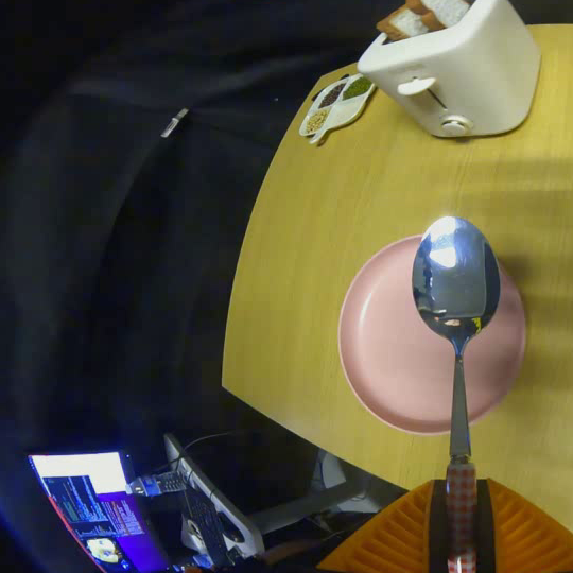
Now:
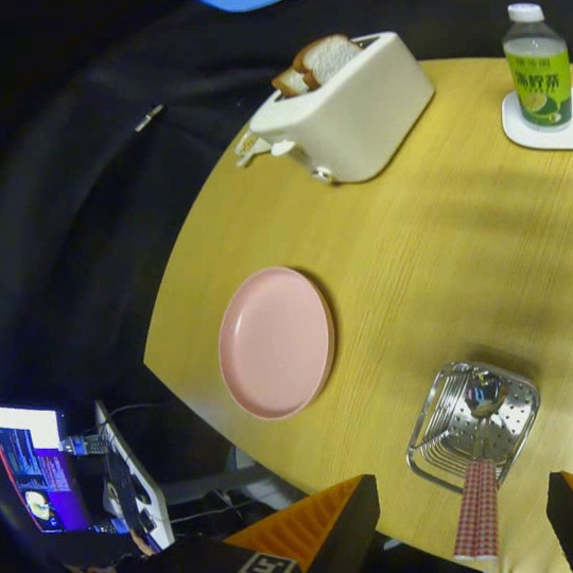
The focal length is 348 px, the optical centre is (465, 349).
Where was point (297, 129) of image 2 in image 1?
[442, 62]
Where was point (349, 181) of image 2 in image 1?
[485, 134]
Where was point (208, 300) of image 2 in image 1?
[304, 296]
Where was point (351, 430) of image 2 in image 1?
[556, 429]
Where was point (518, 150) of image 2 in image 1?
out of view
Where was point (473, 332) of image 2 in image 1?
out of view
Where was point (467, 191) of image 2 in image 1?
out of view
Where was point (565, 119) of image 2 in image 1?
out of view
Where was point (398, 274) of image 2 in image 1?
out of view
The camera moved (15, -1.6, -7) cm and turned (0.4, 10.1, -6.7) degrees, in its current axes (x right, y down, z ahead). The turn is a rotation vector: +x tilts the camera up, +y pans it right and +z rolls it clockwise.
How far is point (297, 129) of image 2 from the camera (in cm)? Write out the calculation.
Match in image 1: (442, 62)
Lens distortion: too large to triangulate
Depth by eye ≈ 25.6 cm
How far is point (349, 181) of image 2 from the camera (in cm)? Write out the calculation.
Match in image 1: (485, 134)
Lens distortion: too large to triangulate
Depth by eye ≈ 39.6 cm
